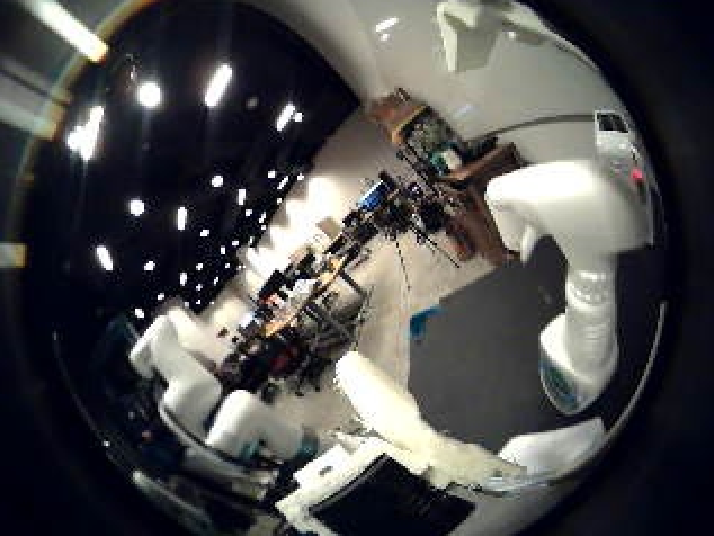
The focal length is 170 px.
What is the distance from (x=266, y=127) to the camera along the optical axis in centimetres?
296.3

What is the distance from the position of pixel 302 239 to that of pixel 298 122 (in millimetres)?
4054

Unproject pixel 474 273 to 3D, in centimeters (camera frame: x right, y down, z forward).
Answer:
(107.6, 5.5, 139.7)

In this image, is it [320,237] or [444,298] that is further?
[320,237]

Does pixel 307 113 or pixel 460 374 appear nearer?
pixel 460 374

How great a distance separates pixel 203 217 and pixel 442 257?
568.3cm

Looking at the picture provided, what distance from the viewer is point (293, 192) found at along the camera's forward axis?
588.6 cm

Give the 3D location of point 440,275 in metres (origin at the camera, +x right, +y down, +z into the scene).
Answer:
(0.901, 0.088, 1.756)

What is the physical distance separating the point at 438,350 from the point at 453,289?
1348 mm

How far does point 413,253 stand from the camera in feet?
8.708

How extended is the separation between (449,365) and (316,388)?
194.1 centimetres

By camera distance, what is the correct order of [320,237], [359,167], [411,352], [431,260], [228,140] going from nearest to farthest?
1. [411,352]
2. [431,260]
3. [228,140]
4. [359,167]
5. [320,237]

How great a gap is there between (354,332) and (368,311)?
0.347 metres

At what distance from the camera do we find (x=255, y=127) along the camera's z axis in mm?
2745

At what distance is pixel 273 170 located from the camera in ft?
14.658

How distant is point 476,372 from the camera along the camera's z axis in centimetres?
22.7

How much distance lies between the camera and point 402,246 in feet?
10.650

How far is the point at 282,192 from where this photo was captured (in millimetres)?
5807

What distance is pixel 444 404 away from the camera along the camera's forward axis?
0.225m

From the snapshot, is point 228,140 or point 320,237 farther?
point 320,237

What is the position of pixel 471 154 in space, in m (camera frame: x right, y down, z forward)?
(0.740, -0.728, 0.838)

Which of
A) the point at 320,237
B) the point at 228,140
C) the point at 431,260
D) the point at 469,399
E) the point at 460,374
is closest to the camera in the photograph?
the point at 469,399

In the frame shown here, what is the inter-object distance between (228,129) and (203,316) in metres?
7.705
